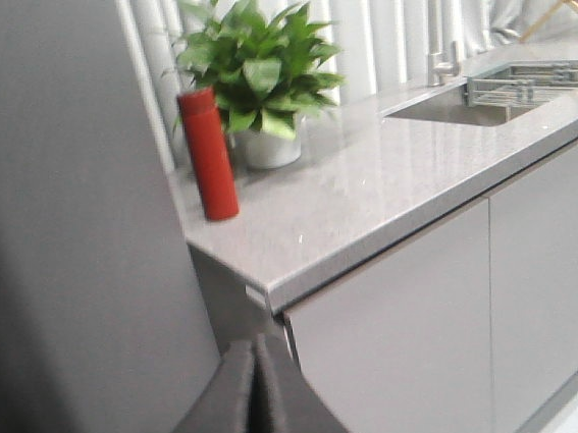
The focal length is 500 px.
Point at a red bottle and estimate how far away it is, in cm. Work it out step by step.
Location: (208, 153)
Endpoints: (191, 159), (227, 150)
Apparent size = sqrt((227 - 191)^2 + (159 - 150)^2) = 37 px
Physical size ≈ 6.9 cm
Depth = focal length * physical size / apparent size = 500 * 6.9 / 37 = 93.2 cm
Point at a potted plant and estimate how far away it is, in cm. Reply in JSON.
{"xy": [257, 71], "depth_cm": 97.6}
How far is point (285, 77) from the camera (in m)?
1.023
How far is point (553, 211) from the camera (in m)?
1.060
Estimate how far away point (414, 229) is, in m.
0.865
